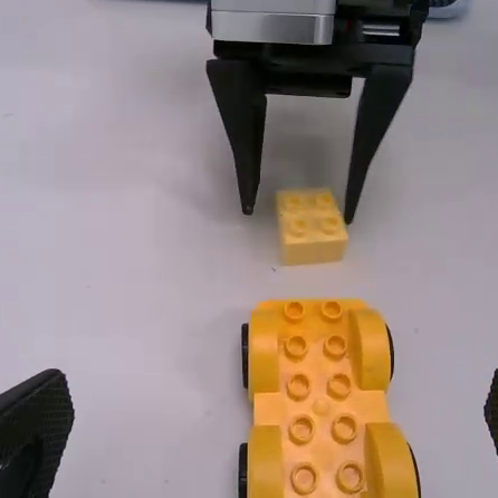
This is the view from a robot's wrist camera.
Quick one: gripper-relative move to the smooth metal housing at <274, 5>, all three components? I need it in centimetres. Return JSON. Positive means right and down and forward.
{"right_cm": -0.2, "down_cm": -7.8, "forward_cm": 10.0}
